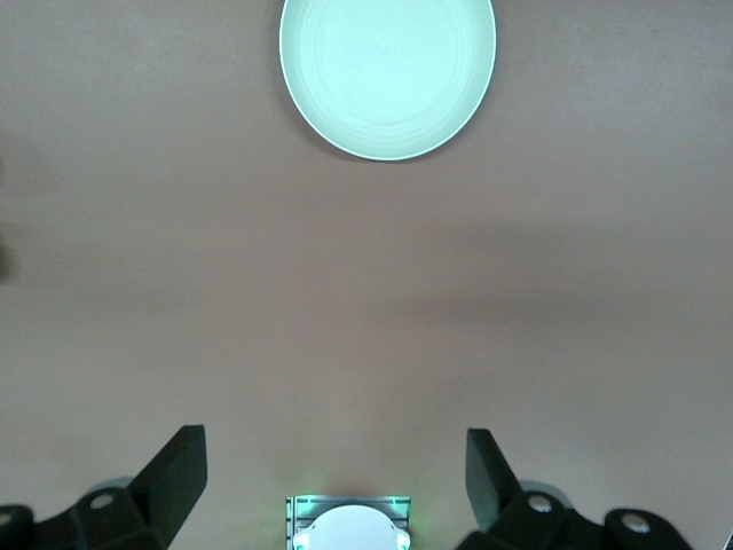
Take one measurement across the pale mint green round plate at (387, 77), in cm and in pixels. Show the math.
Physical size: about 21.8 cm
Edges: (285, 80), (488, 80)
Size in the image = 488 - 285 = 203 px
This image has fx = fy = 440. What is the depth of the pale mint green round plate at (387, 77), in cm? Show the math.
Distance from the camera = focal length * physical size / size in the image = 440 * 21.8 / 203 = 47.3 cm
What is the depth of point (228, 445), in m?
0.646
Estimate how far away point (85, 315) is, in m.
0.568
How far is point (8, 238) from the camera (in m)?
0.531
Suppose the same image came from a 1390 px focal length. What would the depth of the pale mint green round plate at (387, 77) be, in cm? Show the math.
Distance from the camera = focal length * physical size / size in the image = 1390 * 21.8 / 203 = 149.3 cm
